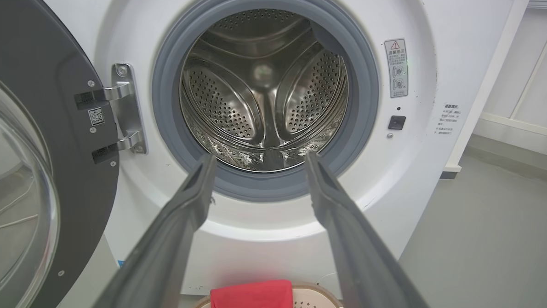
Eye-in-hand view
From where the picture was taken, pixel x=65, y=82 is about twenty-three centimetres away.
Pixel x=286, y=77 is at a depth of sixty-nine centimetres.
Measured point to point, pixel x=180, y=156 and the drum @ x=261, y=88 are forty-one centimetres apart.
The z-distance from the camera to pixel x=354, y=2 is twenty-eight centimetres.
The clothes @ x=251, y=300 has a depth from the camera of forty-four centimetres.
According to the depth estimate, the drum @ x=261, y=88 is seventy centimetres from the camera.
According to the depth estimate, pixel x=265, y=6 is twenty-eight centimetres from the camera.
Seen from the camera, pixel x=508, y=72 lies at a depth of one hundred twenty-nine centimetres.
